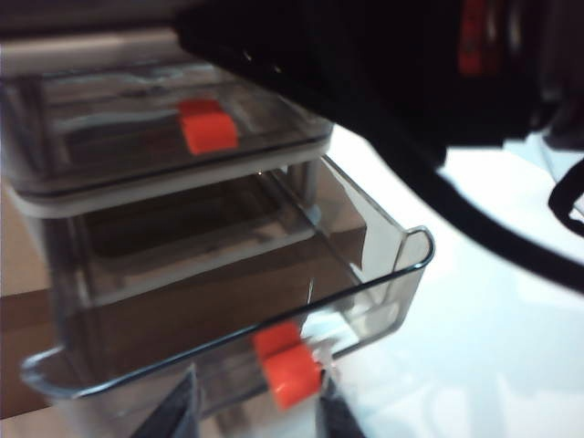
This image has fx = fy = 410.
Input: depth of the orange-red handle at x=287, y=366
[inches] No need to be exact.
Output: 5 in
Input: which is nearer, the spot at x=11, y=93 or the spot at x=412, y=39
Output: the spot at x=412, y=39
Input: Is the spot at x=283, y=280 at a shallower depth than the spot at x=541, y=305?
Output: yes
